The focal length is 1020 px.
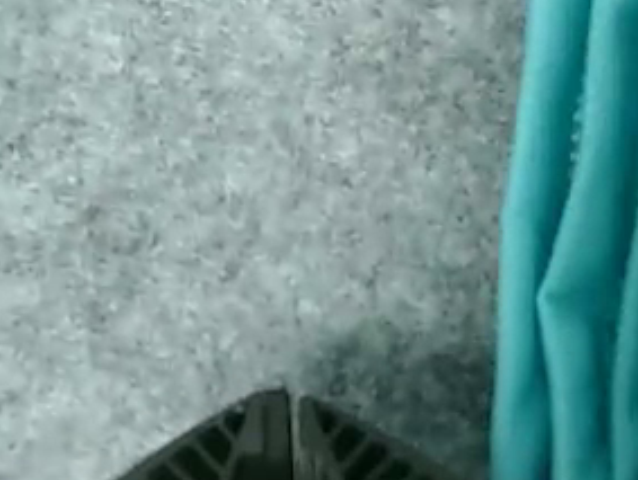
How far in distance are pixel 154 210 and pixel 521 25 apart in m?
0.064

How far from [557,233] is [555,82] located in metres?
0.021

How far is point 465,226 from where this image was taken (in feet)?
0.526

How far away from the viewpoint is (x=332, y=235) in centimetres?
15.9

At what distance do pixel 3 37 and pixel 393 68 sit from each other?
6.0 cm

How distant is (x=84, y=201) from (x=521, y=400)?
2.81 inches

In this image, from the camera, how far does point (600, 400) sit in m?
0.129

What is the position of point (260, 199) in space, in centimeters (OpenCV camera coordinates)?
(-0.9, -0.6, 15.8)

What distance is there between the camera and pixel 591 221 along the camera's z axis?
130 millimetres

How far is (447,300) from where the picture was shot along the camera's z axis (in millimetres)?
160

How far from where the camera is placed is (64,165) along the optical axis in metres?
0.156

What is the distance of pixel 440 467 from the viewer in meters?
0.110

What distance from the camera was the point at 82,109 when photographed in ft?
0.513

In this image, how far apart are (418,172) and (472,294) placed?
0.021m

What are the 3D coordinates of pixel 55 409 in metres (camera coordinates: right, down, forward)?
(-0.039, 0.025, 0.155)

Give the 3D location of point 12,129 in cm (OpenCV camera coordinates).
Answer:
(-4.6, -1.7, 15.6)

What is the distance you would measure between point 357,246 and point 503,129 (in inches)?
1.16

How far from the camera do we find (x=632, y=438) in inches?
4.99
